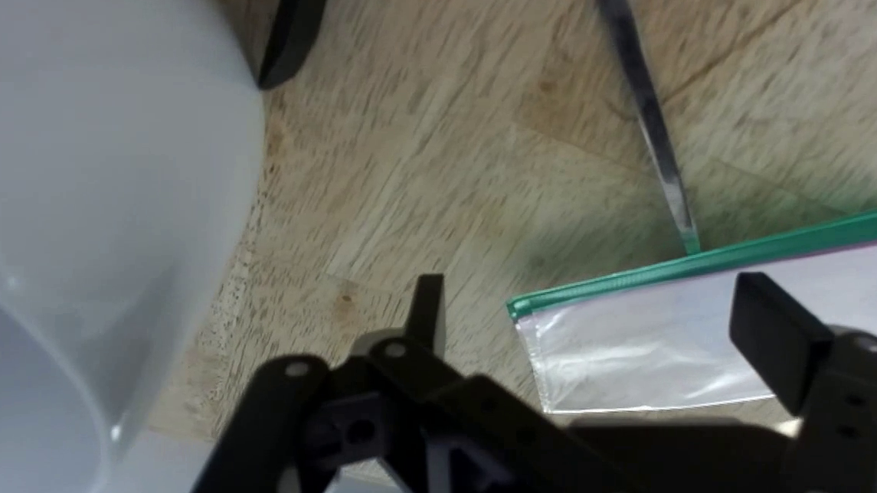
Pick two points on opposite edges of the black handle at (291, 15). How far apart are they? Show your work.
Real span ≈ 1.2 cm
Edges: (275, 11), (320, 24)
Span in the image = √((320 − 275)² + (24 − 11)²) = 47 px
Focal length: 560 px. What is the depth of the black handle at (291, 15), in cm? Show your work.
Distance = focal length × real span / span in the image = 560 × 1.2 / 47 = 14.3 cm
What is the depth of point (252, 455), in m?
0.087
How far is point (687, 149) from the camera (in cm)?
17.4
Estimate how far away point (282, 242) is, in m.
0.200
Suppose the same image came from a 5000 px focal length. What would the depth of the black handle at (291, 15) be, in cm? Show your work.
Distance = focal length × real span / span in the image = 5000 × 1.2 / 47 = 127.7 cm
